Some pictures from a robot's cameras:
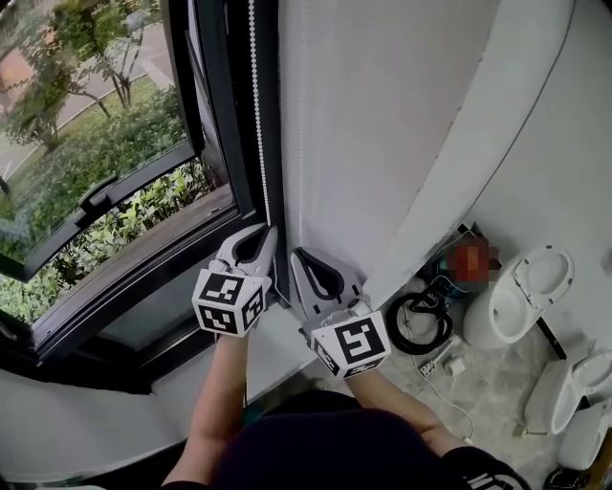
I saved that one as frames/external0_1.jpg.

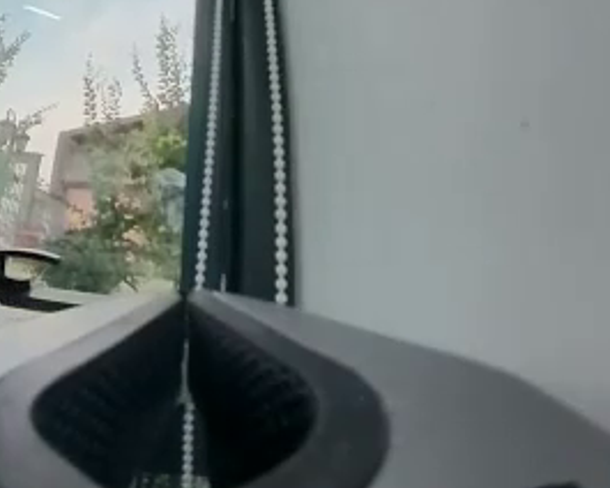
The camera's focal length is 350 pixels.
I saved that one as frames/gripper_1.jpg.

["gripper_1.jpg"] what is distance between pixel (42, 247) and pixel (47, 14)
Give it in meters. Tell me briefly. The distance from pixel (42, 247) to pixel (47, 14) is 0.390 meters.
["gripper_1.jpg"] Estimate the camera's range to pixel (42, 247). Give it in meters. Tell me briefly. Along the camera's viewing axis, pixel (42, 247) is 0.437 meters out.
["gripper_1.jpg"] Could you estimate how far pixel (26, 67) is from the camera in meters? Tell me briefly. Pixel (26, 67) sits 0.375 meters from the camera.
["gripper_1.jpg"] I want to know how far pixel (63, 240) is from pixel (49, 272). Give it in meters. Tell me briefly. The Euclidean distance from pixel (63, 240) to pixel (49, 272) measures 0.055 meters.
